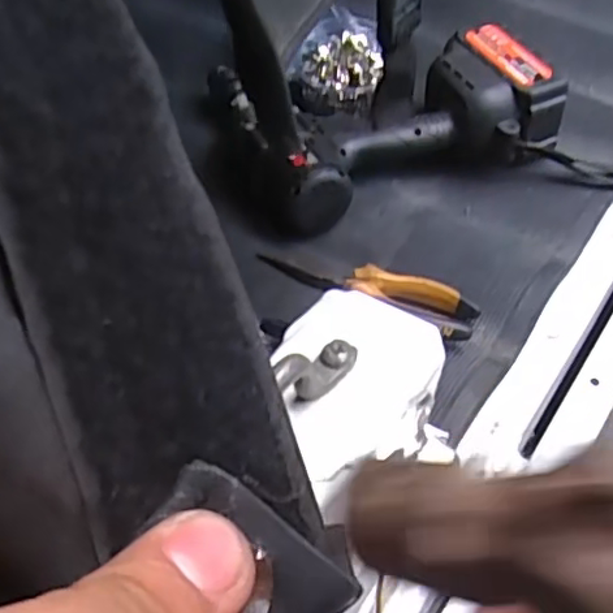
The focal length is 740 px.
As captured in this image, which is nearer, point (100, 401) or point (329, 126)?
point (100, 401)

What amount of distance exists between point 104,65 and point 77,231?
0.082ft

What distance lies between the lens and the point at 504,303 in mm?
522

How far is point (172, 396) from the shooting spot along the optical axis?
119mm

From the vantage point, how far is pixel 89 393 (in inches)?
4.24

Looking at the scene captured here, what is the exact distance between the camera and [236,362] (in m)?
0.124

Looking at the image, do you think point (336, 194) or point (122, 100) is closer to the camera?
point (122, 100)

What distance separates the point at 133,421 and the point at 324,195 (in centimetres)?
43.8

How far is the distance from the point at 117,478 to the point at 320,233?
1.500 feet

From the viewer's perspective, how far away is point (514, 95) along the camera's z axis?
1.860ft

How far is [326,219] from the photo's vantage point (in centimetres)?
55.6

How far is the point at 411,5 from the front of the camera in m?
0.354

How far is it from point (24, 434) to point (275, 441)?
45 millimetres

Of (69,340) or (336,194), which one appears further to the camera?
(336,194)

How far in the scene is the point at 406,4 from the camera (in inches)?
13.76

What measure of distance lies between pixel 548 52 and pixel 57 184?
0.753 metres

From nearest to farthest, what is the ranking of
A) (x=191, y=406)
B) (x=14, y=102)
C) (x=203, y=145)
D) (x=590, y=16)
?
(x=14, y=102)
(x=191, y=406)
(x=203, y=145)
(x=590, y=16)

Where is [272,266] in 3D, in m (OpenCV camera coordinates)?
(-0.025, -0.030, 0.536)

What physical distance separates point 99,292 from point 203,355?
22 millimetres

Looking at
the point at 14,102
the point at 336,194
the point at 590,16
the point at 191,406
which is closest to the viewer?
the point at 14,102

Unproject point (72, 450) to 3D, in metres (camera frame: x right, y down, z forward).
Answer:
(-0.034, 0.021, 0.107)

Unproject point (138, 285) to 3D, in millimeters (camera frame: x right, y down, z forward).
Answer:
(-25, -3, 111)

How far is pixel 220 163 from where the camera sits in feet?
2.032
